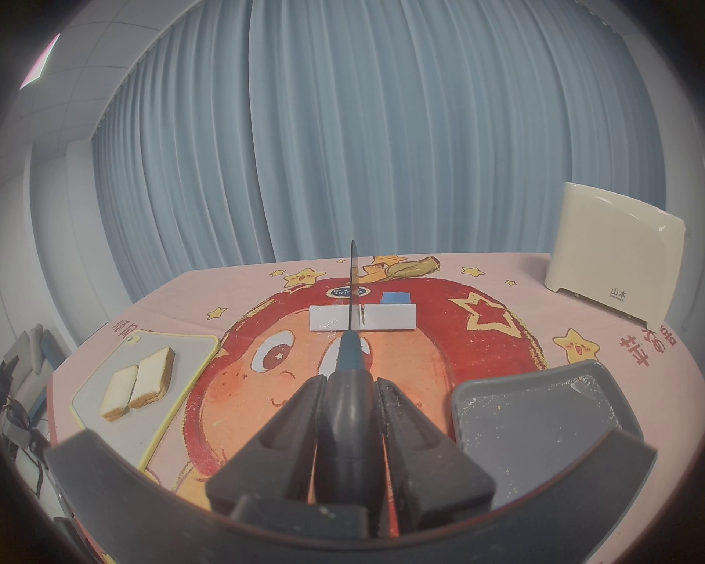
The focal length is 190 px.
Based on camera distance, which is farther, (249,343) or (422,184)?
(422,184)

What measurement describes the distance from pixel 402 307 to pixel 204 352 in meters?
0.23

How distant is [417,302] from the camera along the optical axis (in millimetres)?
239

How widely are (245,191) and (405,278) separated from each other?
37.97 inches

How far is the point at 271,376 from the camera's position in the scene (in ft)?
0.52

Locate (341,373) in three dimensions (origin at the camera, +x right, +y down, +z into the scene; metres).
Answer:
(-0.004, 0.037, 0.073)

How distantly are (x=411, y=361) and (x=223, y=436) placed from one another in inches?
6.53

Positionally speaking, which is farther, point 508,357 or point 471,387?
point 508,357

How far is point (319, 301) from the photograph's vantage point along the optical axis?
0.886ft

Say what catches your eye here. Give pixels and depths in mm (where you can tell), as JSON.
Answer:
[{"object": "knife", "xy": [352, 353], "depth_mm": 82}, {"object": "dark grey tray", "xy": [537, 425]}]

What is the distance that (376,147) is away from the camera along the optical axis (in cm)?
72.0

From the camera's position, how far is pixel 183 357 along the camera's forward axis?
17.5 centimetres

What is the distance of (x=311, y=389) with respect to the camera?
73mm

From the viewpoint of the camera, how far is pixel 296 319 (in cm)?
23.7

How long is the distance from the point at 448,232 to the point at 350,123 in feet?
2.17

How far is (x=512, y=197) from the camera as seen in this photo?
0.67 metres

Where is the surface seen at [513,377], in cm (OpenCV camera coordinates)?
(12.0, 7.1, 10.6)

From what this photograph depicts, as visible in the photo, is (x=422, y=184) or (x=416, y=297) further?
(x=422, y=184)
